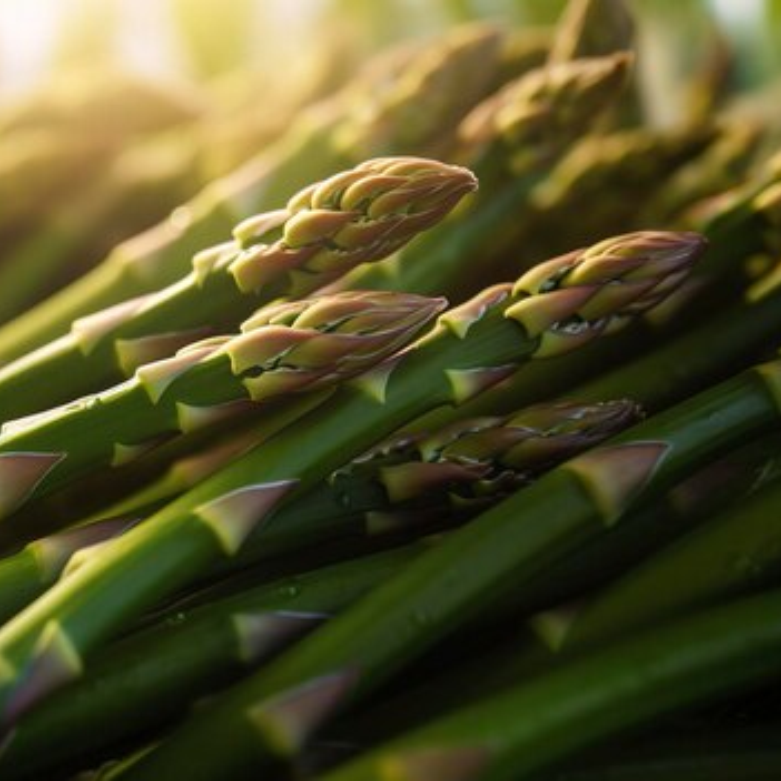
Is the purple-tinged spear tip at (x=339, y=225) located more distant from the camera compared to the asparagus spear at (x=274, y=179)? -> nope
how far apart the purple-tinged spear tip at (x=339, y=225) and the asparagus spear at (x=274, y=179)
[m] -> 0.059 m
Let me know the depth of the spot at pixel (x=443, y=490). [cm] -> 23.4 cm
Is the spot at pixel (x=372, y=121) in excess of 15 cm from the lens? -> yep
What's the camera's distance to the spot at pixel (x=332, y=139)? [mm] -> 297 mm
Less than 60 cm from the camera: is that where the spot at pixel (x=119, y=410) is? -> yep
